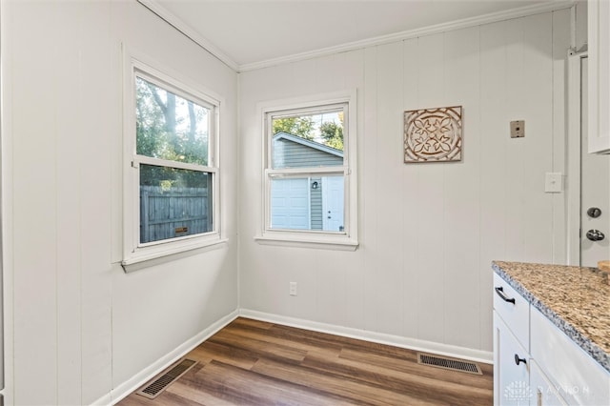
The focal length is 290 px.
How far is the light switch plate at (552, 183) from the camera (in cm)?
200.6
